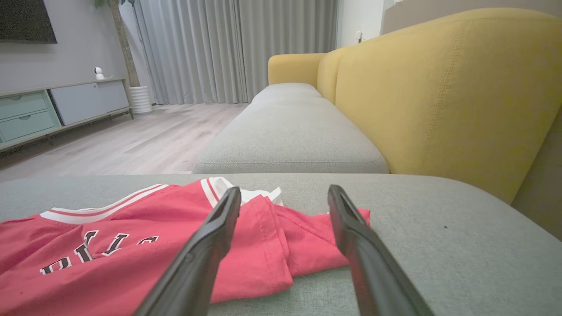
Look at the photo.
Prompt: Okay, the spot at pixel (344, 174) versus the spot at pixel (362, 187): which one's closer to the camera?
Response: The spot at pixel (362, 187)

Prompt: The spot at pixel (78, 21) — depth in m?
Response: Approximately 2.254 meters

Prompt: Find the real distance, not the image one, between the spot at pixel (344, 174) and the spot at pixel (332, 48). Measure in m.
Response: Approximately 3.472 meters

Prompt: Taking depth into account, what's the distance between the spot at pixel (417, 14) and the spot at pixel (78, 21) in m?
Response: Approximately 3.300 meters

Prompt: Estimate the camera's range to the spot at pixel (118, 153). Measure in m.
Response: Approximately 1.633 meters

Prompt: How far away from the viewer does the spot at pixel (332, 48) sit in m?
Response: Approximately 3.243 meters

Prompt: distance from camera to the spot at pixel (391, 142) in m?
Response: Approximately 0.630 meters

